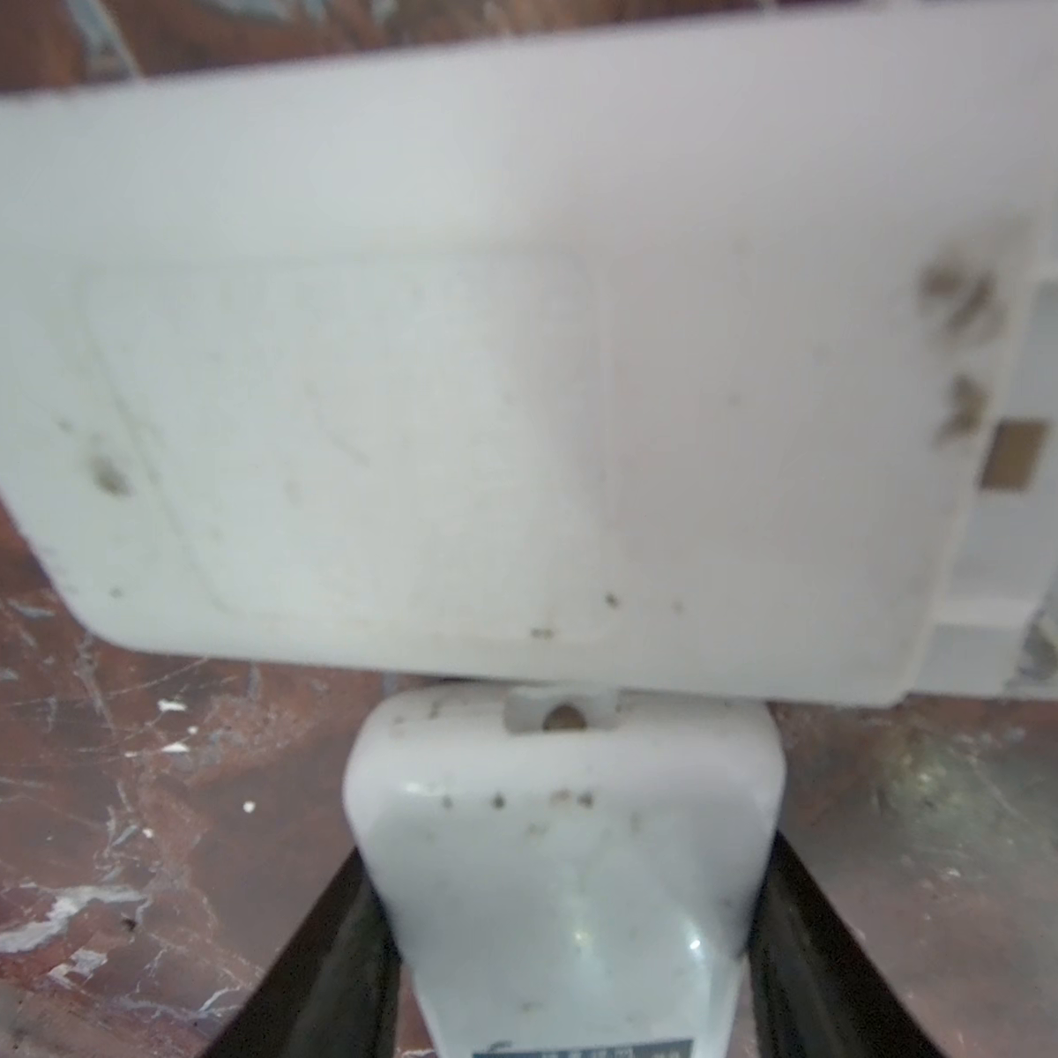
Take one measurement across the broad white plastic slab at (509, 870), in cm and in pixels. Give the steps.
Physical span ~ 5.3 cm
Edges: (368, 870), (763, 870)
Span in pixels = 763 - 368 = 395 px
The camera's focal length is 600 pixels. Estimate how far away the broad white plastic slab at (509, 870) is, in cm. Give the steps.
Depth = focal length * physical span / span in pixels = 600 * 5.3 / 395 = 8.1 cm
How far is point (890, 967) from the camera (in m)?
0.112
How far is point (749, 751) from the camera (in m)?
0.070
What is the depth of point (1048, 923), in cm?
9.9
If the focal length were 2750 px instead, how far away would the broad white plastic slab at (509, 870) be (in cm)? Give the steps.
Depth = focal length * physical span / span in pixels = 2750 * 5.3 / 395 = 36.9 cm
